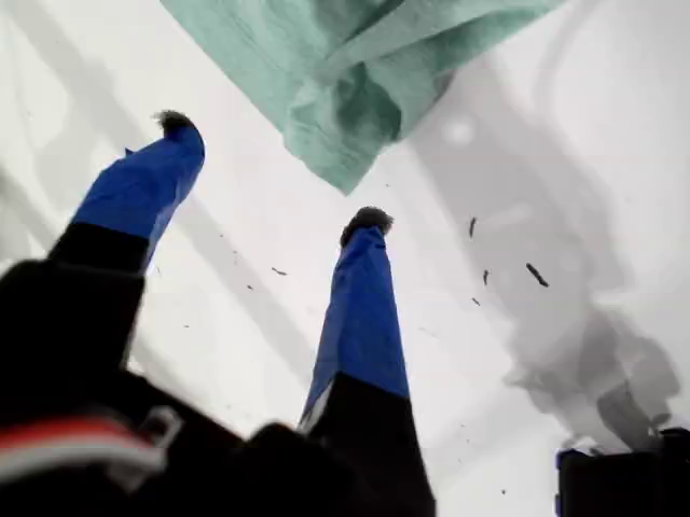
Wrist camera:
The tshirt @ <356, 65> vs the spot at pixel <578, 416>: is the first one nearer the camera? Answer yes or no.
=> Yes.
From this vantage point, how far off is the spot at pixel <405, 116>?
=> 25.2 centimetres from the camera.
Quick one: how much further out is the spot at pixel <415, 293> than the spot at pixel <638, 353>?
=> Something like 4.1 centimetres.
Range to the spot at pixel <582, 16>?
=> Approximately 20.4 centimetres.
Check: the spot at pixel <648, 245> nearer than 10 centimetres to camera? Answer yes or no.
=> No.
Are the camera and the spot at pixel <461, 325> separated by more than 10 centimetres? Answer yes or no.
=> Yes.
